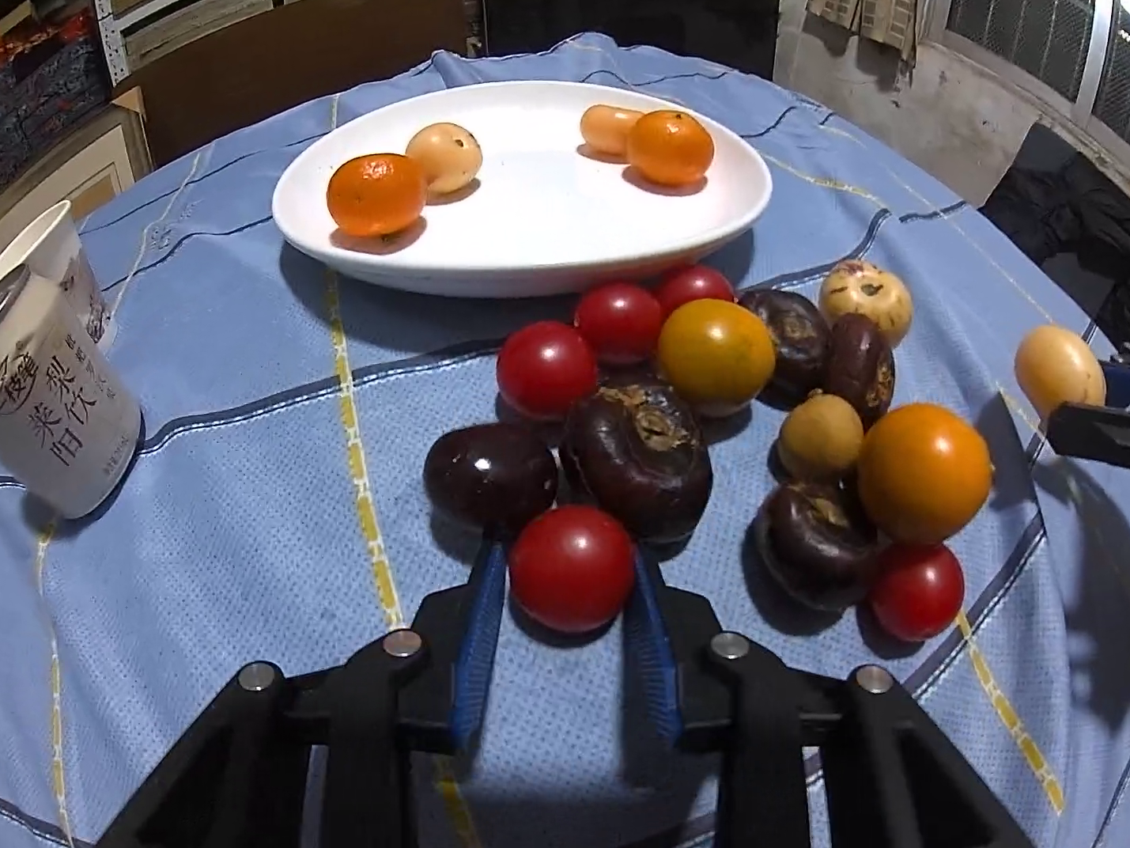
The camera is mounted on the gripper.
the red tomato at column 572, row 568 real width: 2.8 centimetres
